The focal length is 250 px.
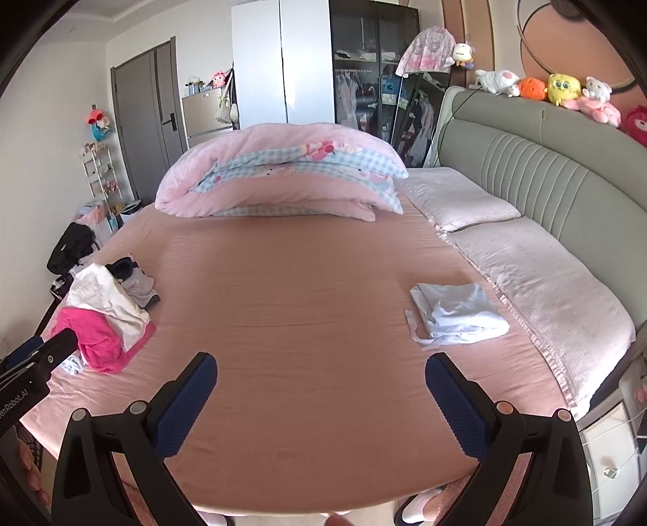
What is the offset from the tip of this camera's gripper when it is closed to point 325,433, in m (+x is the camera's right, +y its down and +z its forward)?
(0.004, 0.202, 0.212)

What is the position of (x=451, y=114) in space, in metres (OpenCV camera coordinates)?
(0.795, -1.028, 1.132)

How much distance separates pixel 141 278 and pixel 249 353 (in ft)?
1.464

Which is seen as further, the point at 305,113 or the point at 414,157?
the point at 414,157

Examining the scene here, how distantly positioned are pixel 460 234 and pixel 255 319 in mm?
697

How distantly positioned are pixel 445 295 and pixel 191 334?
0.578 meters

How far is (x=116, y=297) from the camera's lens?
0.483 m

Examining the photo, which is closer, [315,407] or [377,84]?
[315,407]

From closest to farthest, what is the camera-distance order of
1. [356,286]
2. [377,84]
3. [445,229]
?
[356,286] < [445,229] < [377,84]

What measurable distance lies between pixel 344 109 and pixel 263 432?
2.148 metres

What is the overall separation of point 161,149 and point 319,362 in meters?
2.835

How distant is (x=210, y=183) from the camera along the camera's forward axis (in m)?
0.830

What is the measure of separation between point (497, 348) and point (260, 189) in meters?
0.837

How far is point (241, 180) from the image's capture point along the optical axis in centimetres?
80.0

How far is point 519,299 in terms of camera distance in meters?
0.483

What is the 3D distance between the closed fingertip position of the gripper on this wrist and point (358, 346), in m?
0.360

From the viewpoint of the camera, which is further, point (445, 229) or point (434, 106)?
point (434, 106)

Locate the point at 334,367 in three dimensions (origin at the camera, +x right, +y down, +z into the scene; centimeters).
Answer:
(2.1, 15.7, 44.0)

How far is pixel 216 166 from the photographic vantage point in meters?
0.787

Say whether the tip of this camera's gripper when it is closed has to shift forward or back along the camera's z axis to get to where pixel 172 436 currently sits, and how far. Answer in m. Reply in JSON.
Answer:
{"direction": "back", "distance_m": 0.068}

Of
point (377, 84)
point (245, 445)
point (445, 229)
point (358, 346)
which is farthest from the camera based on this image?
point (377, 84)

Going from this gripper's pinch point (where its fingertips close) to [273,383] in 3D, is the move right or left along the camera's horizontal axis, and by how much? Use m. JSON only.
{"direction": "left", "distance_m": 0.089}

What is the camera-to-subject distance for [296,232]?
830 mm

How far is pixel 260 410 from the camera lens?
0.373 meters

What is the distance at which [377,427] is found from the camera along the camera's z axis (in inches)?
13.46

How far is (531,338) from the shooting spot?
419 mm

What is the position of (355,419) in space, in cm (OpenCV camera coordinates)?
(5.3, 22.3, 35.7)
